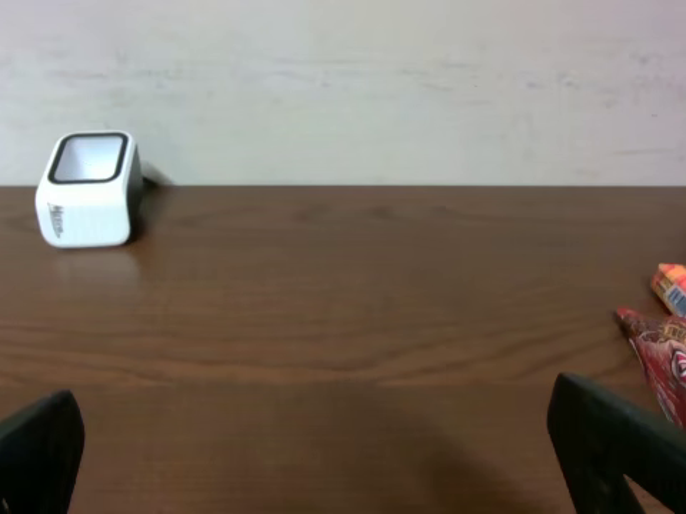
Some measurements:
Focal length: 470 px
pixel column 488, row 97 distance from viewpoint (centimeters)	57.4
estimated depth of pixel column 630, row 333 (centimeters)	37.9
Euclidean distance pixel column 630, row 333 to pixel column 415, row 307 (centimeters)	16.5
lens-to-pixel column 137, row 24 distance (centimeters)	50.0
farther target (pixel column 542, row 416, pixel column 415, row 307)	pixel column 415, row 307
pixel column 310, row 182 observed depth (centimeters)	61.6
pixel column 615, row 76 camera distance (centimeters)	57.4
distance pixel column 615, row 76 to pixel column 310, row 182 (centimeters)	38.5
